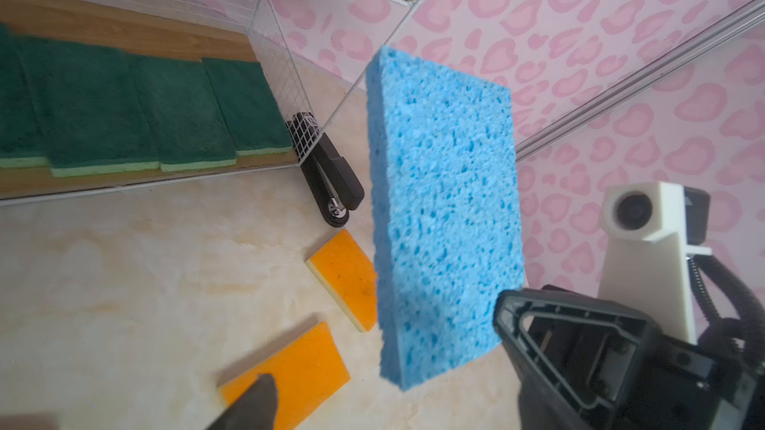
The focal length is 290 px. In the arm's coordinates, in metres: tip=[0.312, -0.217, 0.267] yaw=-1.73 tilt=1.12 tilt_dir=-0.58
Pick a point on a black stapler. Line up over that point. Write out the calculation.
Black stapler: pixel (333, 184)
Where the gripper would land: (212, 396)
Offset right in the image ~ 0.075 m
Offset up in the image ~ 0.230 m
Image right, in the arm's axes = (cos(yaw), sin(yaw)) = (cos(-1.73), sin(-1.73)) = (-0.159, -0.987)
Image up, in the arm's axes = (-sin(yaw), cos(yaw)) = (0.987, -0.159)
Move = offset right * image right + offset up * image up = 0.075 * (-0.159, -0.987) + 0.230 * (0.987, -0.159) = (0.215, -0.111) m
Goal = tip + move = (0.312, -0.217) + (0.215, -0.111) = (0.527, -0.328) m
Length of the move = sqrt(0.215**2 + (-0.111)**2) = 0.242 m
Lined up before the move (within 0.02 m)? 0.242 >= 0.02, so no
